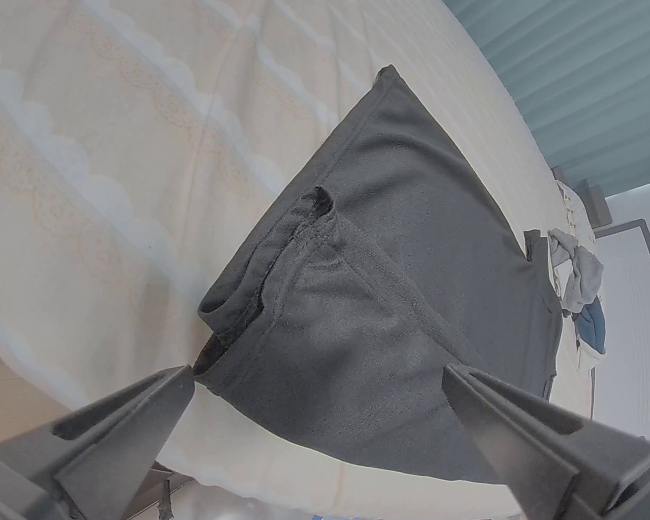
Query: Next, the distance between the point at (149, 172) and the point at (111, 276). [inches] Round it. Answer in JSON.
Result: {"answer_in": 2}
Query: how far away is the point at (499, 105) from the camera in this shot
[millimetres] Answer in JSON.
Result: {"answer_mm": 641}
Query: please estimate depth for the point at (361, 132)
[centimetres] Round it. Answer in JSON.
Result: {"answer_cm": 20}
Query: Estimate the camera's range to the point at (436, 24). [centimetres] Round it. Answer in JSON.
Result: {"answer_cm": 50}
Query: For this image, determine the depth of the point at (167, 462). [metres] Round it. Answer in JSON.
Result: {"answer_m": 0.09}
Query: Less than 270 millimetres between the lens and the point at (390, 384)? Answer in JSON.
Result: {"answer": true}
